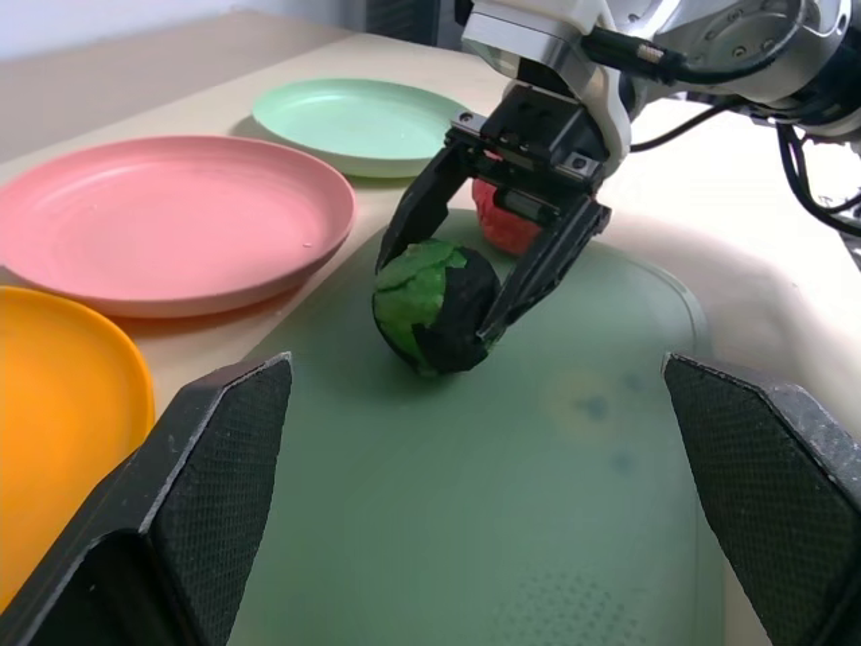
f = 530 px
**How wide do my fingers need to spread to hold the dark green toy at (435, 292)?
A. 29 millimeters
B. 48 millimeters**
B. 48 millimeters

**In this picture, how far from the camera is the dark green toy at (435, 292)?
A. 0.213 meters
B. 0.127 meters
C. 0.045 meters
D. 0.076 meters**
A. 0.213 meters

